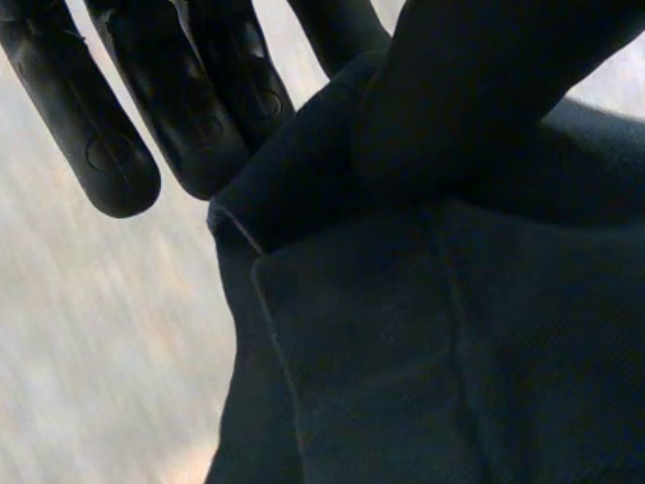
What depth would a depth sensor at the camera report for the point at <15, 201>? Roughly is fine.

50 cm.

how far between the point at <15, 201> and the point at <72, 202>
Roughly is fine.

5 cm.

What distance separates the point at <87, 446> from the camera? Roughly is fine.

55 cm.

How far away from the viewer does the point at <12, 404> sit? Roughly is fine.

52 cm.

